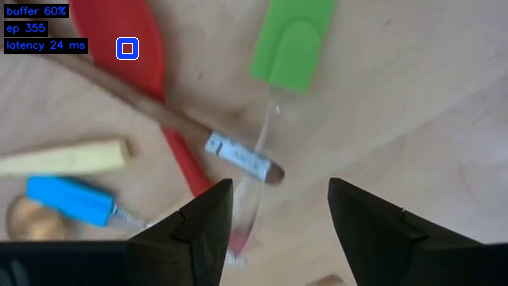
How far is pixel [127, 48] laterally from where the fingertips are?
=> My estimate is 0.077m to the left.
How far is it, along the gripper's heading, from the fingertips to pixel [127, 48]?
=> Around 0.047m forward.
